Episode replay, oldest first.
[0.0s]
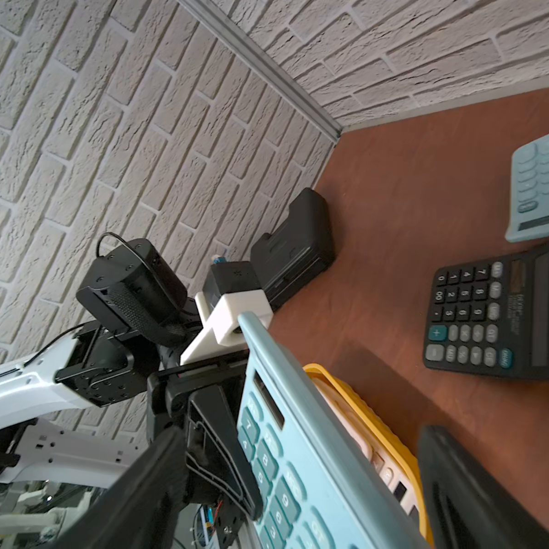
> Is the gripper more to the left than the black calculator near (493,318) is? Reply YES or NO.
YES
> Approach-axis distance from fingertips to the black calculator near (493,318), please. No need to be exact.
192 mm
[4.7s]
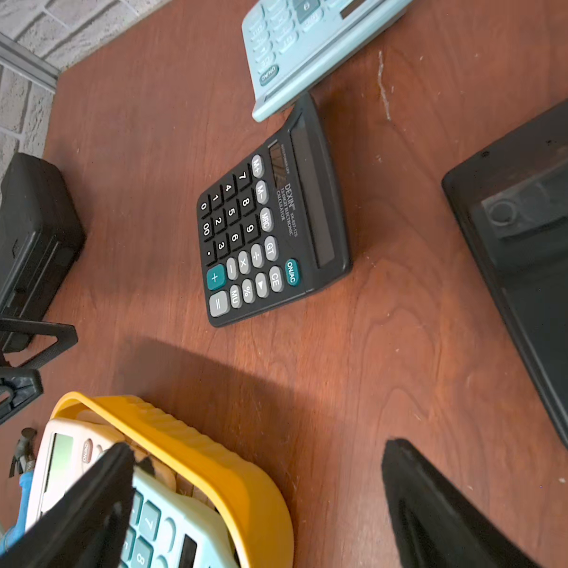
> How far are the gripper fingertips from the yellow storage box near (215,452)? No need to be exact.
155 mm
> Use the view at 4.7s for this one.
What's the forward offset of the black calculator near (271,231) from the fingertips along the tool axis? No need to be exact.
157 mm
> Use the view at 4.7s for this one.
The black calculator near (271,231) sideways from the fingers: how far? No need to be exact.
right by 5 mm
